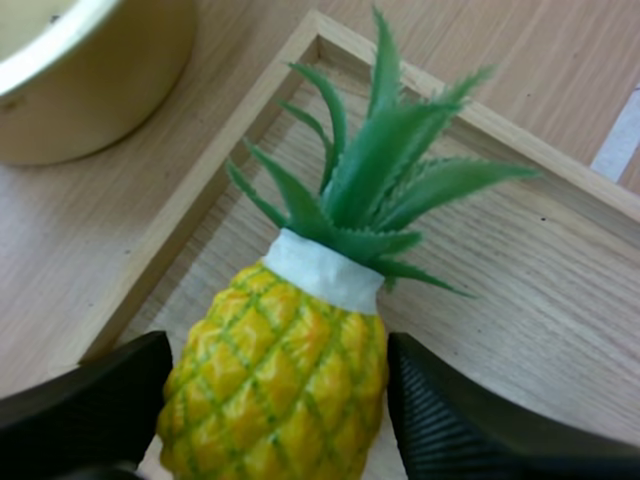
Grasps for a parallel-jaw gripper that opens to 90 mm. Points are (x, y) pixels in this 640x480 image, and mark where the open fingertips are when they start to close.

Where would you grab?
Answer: [[416, 244], [419, 318]]

